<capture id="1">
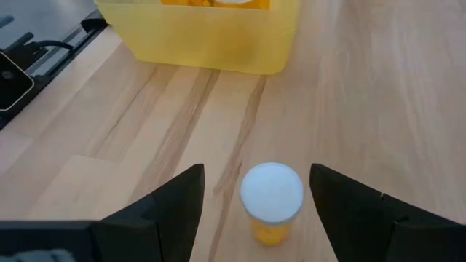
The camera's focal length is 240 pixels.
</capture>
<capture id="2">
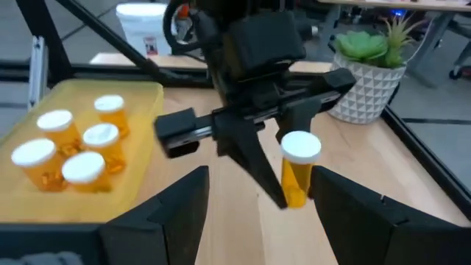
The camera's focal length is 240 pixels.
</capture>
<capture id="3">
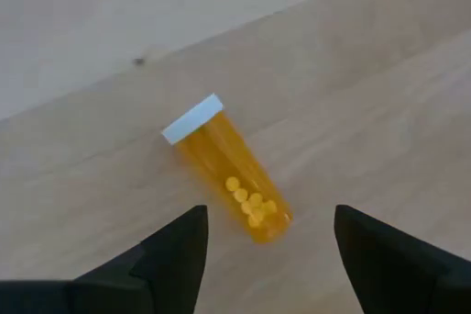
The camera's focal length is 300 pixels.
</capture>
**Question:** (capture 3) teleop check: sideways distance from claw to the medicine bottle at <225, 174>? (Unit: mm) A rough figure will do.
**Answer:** Left 20 mm

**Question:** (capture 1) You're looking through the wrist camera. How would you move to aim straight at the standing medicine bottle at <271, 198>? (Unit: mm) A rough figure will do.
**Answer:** Right 4 mm / down 2 mm

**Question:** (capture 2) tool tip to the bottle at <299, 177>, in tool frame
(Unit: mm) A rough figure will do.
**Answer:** Right 32 mm / down 30 mm / forward 48 mm

